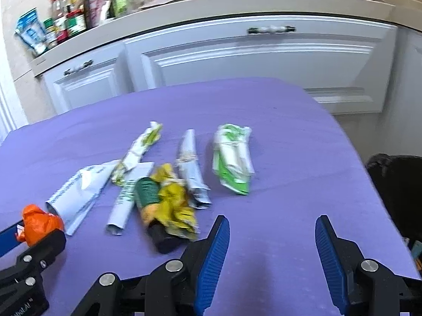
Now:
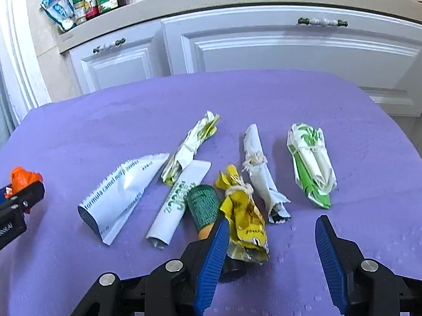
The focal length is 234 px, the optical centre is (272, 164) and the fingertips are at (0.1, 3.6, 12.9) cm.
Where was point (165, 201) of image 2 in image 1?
[117, 197]
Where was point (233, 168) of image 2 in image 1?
[168, 166]
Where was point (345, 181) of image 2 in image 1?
[265, 170]
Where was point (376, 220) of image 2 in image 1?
[291, 203]
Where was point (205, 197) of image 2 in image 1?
[148, 190]
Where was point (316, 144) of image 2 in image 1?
[237, 140]
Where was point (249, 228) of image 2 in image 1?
[183, 213]
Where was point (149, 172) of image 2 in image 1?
[103, 175]
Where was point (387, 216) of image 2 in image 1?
[303, 199]
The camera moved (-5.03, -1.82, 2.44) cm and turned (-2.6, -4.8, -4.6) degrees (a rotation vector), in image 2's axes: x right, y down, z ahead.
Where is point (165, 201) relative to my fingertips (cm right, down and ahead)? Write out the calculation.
Same point in image 1: (117, 197)
Lens distortion: large, but it mostly cancels out here
Without the rotation = (117, 197) rotated by (2.6, 4.8, 4.6) degrees = (143, 174)
Disparity in y = 174 - 201 = -27 px
Pixels from centre = 174 - 164 = 10 px
Depth = (focal length × move down - pixels from centre × move ahead) / disparity = (234 × (-1.82) - 10 × 2.44) / (-27) = (-425.88 - 24.4) / (-27) = -450.28 / (-27) = 16.7 cm
Right of the camera ≈ -8.4 cm
Down from the camera ≈ 3.0 cm
Offset = (right, down, depth) - fingertips = (-8.4, 3.0, 16.7) - (0.1, 3.6, 12.9) = (-8.5, -0.6, 3.8) cm
Would the fingertips close on that exact spot? no
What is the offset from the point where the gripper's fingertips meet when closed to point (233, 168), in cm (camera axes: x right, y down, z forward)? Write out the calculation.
Same point in image 1: (168, 166)
Lens distortion: too large to triangulate
Depth ≈ 18.7 cm
Right of the camera = (x - centre x) × depth / focal length = (233 - 272) × 18.7 / 234 = -3.1 cm
Down from the camera = (y - centre y) × depth / focal length = (168 - 164) × 18.7 / 234 = 0.3 cm
Offset = (right, down, depth) - fingertips = (-3.1, 0.3, 18.7) - (0.1, 3.6, 12.9) = (-3.2, -3.3, 5.8) cm
Would the fingertips close on that exact spot? no
